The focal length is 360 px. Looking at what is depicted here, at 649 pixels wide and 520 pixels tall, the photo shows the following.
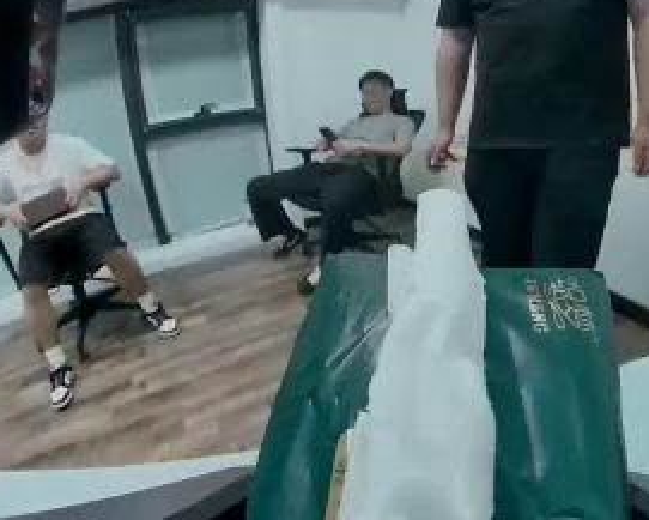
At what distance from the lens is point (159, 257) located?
2.580 meters

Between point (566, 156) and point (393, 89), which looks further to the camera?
point (393, 89)

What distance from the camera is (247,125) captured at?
2717 mm

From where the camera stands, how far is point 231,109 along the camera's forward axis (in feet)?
8.734

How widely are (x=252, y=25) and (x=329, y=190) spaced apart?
60.25 inches

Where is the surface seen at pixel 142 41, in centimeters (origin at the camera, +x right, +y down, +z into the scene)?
(-128.0, -143.8, 228.2)

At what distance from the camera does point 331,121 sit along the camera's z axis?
8.834ft

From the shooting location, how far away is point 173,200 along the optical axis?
2.717 meters

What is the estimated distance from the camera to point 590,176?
0.645 metres

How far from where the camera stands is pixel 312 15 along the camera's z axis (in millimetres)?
2340

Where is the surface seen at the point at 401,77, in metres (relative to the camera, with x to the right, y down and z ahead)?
(0.543, -1.452, 2.692)

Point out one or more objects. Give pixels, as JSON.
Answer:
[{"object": "green packet", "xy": [540, 468]}, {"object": "white sheet", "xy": [420, 516]}]

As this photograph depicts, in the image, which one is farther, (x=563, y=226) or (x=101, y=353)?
(x=101, y=353)

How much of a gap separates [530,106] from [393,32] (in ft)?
7.589

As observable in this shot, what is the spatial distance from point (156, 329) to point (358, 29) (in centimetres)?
235.4

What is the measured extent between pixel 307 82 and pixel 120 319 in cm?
192.7

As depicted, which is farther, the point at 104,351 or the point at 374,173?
the point at 374,173

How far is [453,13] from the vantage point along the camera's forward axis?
2.768ft
